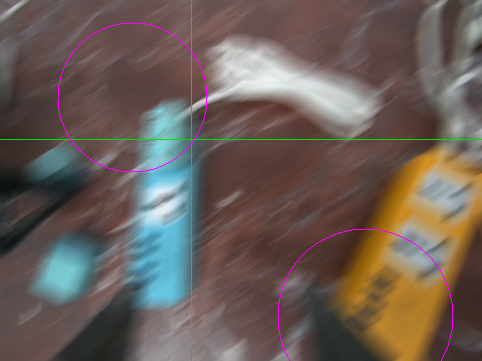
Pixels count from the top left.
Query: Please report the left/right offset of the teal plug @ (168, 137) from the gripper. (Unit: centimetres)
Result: 4 centimetres to the left
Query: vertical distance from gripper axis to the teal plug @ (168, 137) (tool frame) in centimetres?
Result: 2 centimetres up
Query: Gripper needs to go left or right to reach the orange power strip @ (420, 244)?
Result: right
